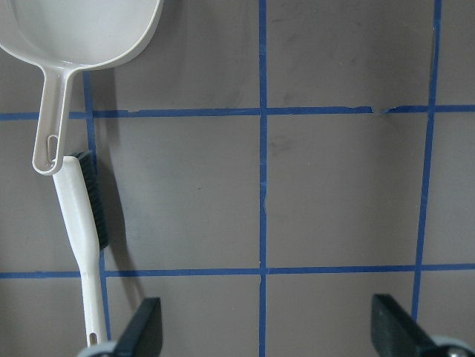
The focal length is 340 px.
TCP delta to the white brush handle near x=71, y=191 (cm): left by 23.0, up by 1.5, forward by 28.7
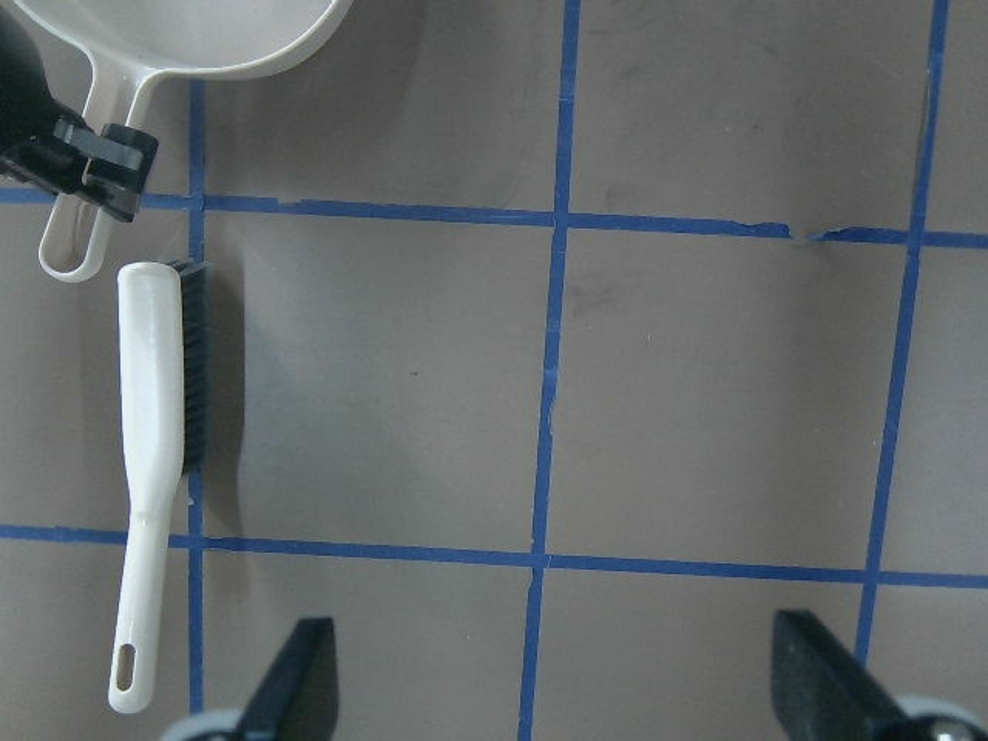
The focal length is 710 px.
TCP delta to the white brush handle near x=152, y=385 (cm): left by 22.6, up by 2.3, forward by 28.4
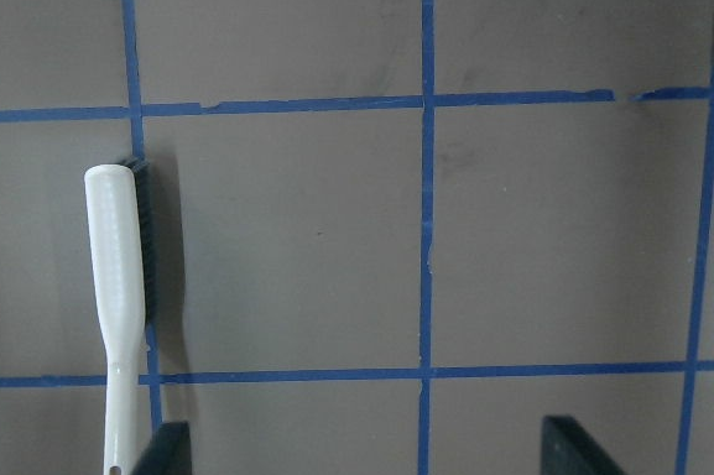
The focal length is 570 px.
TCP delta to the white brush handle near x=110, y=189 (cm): left by 17.1, up by 5.8, forward by 27.9
